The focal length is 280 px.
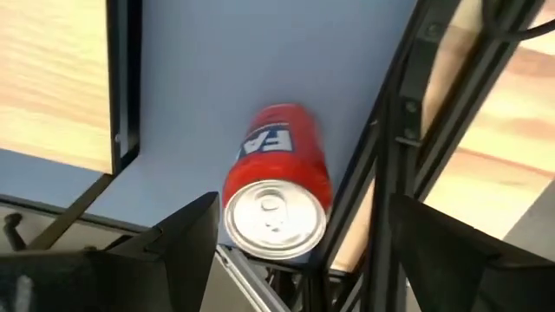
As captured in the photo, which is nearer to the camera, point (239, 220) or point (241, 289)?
point (239, 220)

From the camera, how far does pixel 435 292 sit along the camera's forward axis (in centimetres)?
7.7

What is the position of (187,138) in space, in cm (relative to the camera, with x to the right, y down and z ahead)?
(-8.8, -1.8, 26.1)

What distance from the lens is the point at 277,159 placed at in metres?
0.152

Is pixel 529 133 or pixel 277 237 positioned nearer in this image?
pixel 277 237

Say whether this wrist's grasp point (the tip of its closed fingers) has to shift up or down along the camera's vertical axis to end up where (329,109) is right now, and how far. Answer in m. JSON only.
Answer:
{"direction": "up", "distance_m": 0.059}

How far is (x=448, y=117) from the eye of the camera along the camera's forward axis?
206 millimetres

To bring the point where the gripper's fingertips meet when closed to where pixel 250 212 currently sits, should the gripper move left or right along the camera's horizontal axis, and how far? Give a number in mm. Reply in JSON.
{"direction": "left", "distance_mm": 28}

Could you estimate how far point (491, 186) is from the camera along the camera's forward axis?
0.839 feet

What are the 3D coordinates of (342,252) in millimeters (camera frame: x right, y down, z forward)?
(64, 101, 296)

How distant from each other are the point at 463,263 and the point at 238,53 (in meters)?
0.207

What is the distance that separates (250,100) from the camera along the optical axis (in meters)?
0.241

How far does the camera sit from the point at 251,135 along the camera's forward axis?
18.9 centimetres

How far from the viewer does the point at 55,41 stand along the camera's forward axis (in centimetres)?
18.5

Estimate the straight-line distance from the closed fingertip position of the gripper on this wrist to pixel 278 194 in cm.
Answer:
3.9

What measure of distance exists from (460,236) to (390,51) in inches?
7.07

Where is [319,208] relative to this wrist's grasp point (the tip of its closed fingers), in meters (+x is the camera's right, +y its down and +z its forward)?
(0.009, 0.008, 0.038)

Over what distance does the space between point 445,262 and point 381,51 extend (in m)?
0.182

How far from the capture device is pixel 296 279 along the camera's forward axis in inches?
12.33

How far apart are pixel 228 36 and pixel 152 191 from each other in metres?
0.178

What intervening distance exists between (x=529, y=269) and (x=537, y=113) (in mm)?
235

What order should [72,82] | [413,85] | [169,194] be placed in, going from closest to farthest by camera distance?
[413,85] → [72,82] → [169,194]

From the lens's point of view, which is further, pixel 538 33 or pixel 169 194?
pixel 169 194

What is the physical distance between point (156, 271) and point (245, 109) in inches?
7.76

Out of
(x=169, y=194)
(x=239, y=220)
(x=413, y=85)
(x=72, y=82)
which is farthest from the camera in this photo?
(x=169, y=194)

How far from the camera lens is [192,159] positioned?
271 mm

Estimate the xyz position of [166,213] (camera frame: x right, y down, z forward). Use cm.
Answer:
(-12.6, 6.1, 30.5)
